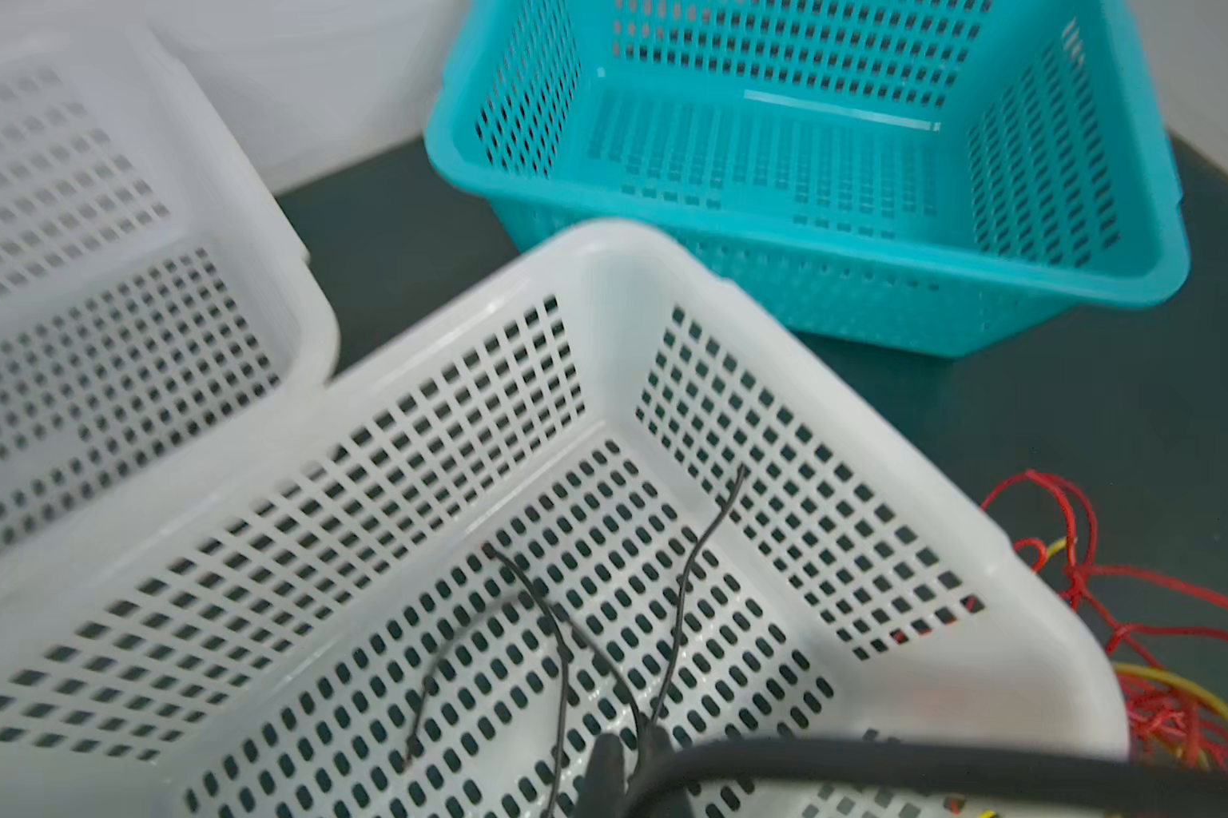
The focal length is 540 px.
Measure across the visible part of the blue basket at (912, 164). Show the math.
Real span ≈ 34.5 cm
Opposite edges: (447, 178), (1177, 178)
Span in pixels = 1177 − 447 = 730 px
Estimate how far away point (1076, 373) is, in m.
0.336
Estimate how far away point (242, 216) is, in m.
0.229
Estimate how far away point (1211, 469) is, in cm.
31.4
